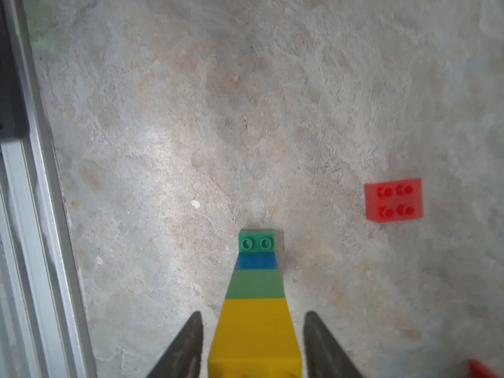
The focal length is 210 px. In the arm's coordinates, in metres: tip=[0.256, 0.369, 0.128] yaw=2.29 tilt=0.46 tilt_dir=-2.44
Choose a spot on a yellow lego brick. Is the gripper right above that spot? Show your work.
Yellow lego brick: pixel (255, 345)
Spot straight below the gripper: (256, 318)
Error right in the picture ≈ -0.001 m
Error up in the picture ≈ 0.001 m
Picture right, in the arm's axes = (cos(yaw), sin(yaw)) = (cos(2.29), sin(2.29)) = (-0.659, 0.752)
Picture up, in the arm's axes = (-sin(yaw), cos(yaw)) = (-0.752, -0.659)
Move = error right × picture right + error up × picture up = -0.001 × (-0.659, 0.752) + 0.001 × (-0.752, -0.659) = (0.000, -0.001) m
Goal = tip + move = (0.256, 0.369) + (0.000, -0.001) = (0.256, 0.368) m
Distance to move = √(0.000² + (-0.001)²) = 0.001 m
Lined up (within 0.02 m)? 0.001 < 0.02, so yes
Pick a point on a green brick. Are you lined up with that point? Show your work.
Green brick: pixel (259, 239)
Spot straight below the gripper: (256, 318)
Error right in the picture ≈ 0.003 m
Error up in the picture ≈ 0.015 m
Picture right, in the arm's axes = (cos(yaw), sin(yaw)) = (cos(2.29), sin(2.29)) = (-0.659, 0.752)
Picture up, in the arm's axes = (-sin(yaw), cos(yaw)) = (-0.752, -0.659)
Move = error right × picture right + error up × picture up = 0.003 × (-0.659, 0.752) + 0.015 × (-0.752, -0.659) = (-0.013, -0.008) m
Goal = tip + move = (0.256, 0.369) + (-0.013, -0.008) = (0.243, 0.361) m
Distance to move = √((-0.013)² + (-0.008)²) = 0.015 m
Lined up (within 0.02 m)? 0.015 < 0.02, so yes
